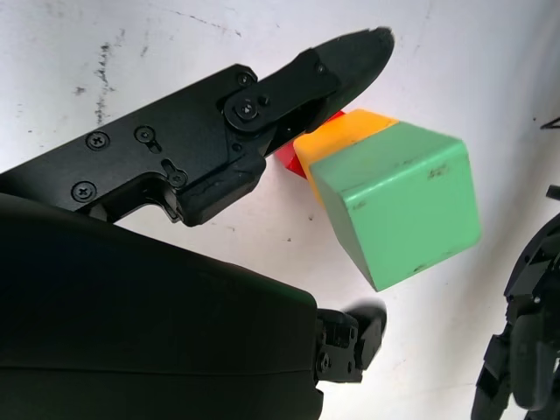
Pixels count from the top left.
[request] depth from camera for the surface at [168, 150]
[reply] about 7.8 centimetres
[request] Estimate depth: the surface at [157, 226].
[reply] about 26.4 centimetres
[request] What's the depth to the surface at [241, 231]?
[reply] about 28.1 centimetres
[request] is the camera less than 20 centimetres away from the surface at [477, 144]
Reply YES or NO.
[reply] NO
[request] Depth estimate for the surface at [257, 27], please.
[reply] about 22.3 centimetres
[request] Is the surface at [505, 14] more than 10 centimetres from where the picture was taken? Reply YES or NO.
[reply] YES
